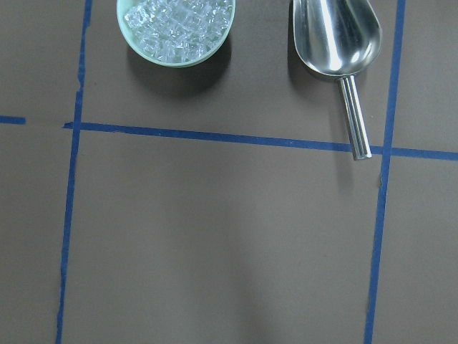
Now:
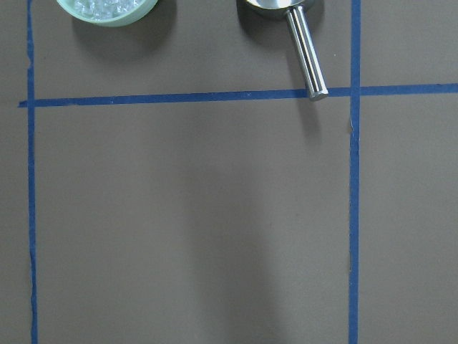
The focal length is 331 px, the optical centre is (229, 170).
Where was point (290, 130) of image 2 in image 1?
[326, 179]
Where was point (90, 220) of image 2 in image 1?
[126, 244]
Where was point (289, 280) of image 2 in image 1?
[312, 315]
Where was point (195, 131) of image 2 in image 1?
[237, 170]
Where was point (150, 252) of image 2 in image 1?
[183, 279]
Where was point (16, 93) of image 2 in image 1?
[63, 114]
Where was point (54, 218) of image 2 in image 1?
[89, 239]
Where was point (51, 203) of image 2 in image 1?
[88, 224]
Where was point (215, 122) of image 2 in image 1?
[257, 164]
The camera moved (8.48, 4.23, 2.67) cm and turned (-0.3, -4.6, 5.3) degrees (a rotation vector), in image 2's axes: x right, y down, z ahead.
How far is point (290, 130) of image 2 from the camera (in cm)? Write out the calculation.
Same point in image 1: (326, 179)
Lens distortion: small
Without the rotation = (326, 179) rotated by (0.3, 4.6, -5.3) degrees = (356, 167)
Parallax in x = 356 − 290 = 66 px
Pixels from centre = 356 − 229 = 127 px
Depth = (focal length × move right − pixels from centre × move ahead) ÷ parallax = (331 × 8.48 − 127 × 2.67) ÷ 66 = (2806.88 − 339.09) ÷ 66 = 2467.79 ÷ 66 = 37.4 cm
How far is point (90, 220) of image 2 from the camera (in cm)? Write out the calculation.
Same point in image 1: (126, 244)
Lens distortion: small
Without the rotation = (126, 244) rotated by (0.3, 4.6, -5.3) degrees = (162, 248)
Parallax in x = 162 − 90 = 72 px
Pixels from centre = 162 − 229 = -67 px
Depth = (focal length × move right − pixels from centre × move ahead) ÷ parallax = (331 × 8.48 − (-67) × 2.67) ÷ 72 = (2806.88 − (-178.89)) ÷ 72 = 2985.77 ÷ 72 = 41.5 cm
